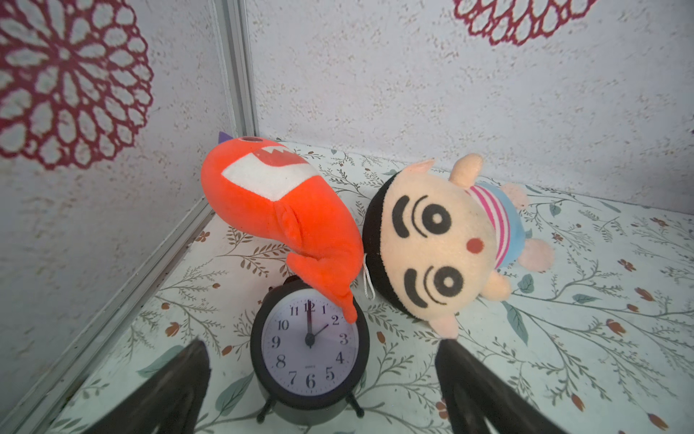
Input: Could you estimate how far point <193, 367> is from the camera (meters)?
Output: It's roughly 0.083m from the lens.
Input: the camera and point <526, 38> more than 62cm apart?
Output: no
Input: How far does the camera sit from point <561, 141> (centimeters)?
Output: I'd estimate 38.0cm.
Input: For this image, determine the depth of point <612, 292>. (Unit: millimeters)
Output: Looks like 249mm.
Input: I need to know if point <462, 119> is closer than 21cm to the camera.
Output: no
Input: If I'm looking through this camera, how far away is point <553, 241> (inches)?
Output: Close to 11.7in.
